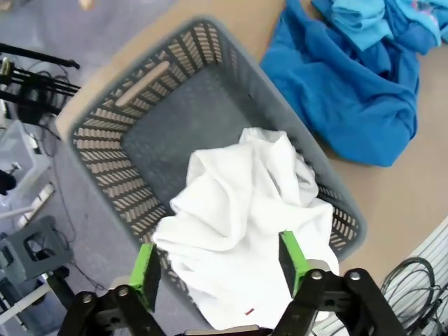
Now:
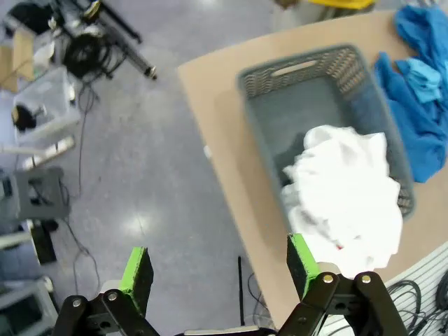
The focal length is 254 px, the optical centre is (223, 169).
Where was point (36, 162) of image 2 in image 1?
[28, 217]
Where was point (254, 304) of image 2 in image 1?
hidden
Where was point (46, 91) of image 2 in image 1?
[12, 147]
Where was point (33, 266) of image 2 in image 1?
[62, 311]
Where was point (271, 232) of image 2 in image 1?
hidden
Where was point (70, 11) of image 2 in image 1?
out of view
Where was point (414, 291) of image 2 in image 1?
[424, 269]
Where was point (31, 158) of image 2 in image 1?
[23, 216]
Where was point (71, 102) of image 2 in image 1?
[35, 151]
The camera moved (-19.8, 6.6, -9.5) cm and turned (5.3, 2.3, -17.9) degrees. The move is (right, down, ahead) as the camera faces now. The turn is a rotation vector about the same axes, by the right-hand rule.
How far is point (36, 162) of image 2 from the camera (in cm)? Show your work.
Same point in image 1: (28, 217)
Lens distortion: too large to triangulate
Depth ≈ 142.0 cm
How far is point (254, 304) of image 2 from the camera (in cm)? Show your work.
Same point in image 1: hidden, so can't triangulate
Depth ≈ 132.2 cm
